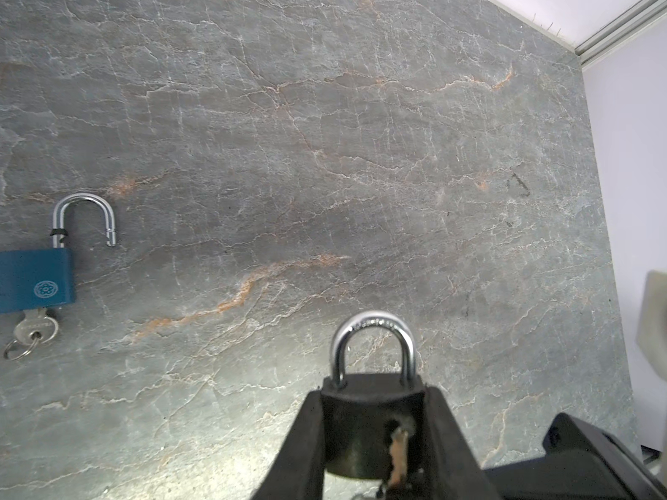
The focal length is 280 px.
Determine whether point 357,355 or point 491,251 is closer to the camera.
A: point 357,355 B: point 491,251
A

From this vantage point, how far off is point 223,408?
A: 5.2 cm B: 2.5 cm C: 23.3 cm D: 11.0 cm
C

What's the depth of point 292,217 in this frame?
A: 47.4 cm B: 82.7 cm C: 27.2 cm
C

